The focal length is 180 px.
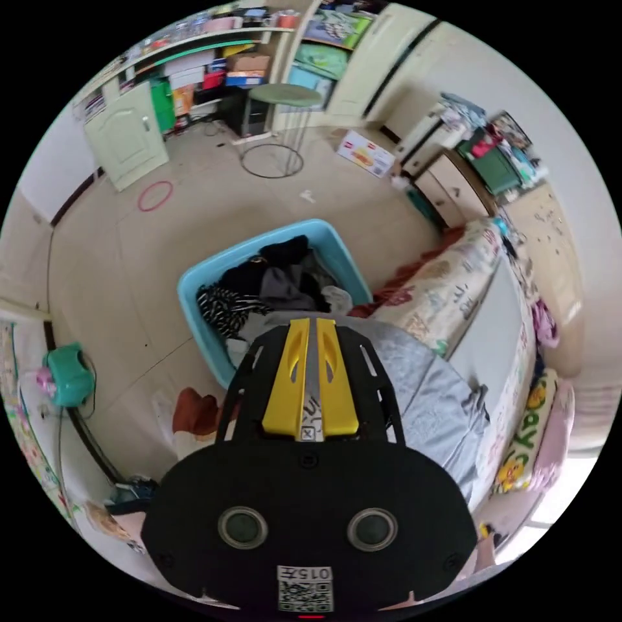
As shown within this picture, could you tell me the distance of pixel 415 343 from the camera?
412 millimetres

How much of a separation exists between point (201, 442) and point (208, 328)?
385 millimetres

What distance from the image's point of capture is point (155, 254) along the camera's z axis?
0.73 m

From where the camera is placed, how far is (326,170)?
102.6cm

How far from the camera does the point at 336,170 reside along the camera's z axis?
104.5 cm

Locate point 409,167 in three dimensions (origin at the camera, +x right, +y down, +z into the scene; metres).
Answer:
(0.800, -1.236, 1.067)

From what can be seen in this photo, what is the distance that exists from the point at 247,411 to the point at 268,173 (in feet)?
4.25

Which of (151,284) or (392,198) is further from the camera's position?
(392,198)

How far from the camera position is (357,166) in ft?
3.62

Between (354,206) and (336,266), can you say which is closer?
(336,266)

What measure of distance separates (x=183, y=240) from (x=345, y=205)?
3.197 ft

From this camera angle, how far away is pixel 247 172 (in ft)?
2.92

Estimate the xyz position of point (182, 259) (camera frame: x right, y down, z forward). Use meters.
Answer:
(-0.669, -0.294, 0.763)

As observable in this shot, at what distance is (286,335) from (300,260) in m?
0.63

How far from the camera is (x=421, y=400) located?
370 mm

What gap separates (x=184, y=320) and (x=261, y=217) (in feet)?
2.18

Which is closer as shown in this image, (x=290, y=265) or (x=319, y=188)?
(x=290, y=265)

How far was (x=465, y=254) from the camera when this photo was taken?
0.60 meters

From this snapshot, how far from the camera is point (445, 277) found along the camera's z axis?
0.51m

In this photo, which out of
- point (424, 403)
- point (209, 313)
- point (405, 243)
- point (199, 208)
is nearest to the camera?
point (424, 403)

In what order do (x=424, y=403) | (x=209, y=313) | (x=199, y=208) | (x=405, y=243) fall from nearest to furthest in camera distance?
1. (x=424, y=403)
2. (x=209, y=313)
3. (x=199, y=208)
4. (x=405, y=243)

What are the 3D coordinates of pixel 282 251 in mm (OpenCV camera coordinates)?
(-110, -240, 641)

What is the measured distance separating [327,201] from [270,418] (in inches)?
46.92
